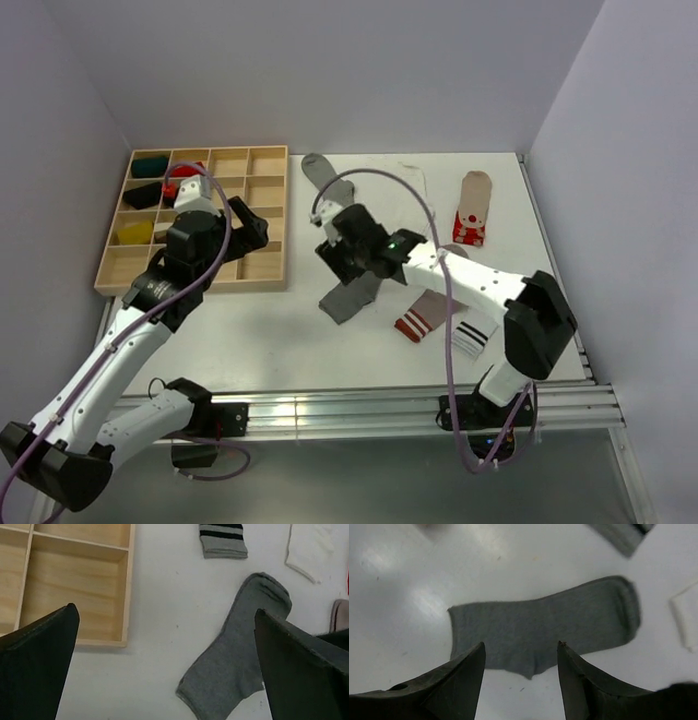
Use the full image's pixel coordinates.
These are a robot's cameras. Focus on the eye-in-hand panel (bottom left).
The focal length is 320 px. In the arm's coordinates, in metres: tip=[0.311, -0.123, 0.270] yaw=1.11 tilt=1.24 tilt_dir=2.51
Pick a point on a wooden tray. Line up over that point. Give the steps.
Wooden tray: pixel (41, 534)
Going straight down, the gripper lands at: (73, 651)
Error right in the picture ≈ -0.056 m
Error up in the picture ≈ 0.116 m
Picture right, in the arm's axes = (cos(yaw), sin(yaw)) = (cos(1.11), sin(1.11)) = (0.445, 0.896)
Picture up, in the arm's axes = (-sin(yaw), cos(yaw)) = (-0.896, 0.445)
Move = error right × picture right + error up × picture up = -0.056 × (0.445, 0.896) + 0.116 × (-0.896, 0.445) = (-0.129, 0.001) m
Target = tip + move = (0.311, -0.123) + (-0.129, 0.001) = (0.182, -0.122) m
Distance to move = √((-0.129)² + 0.001²) = 0.129 m
Lined up already (within 0.02 m)? 0.129 ≥ 0.02, so no
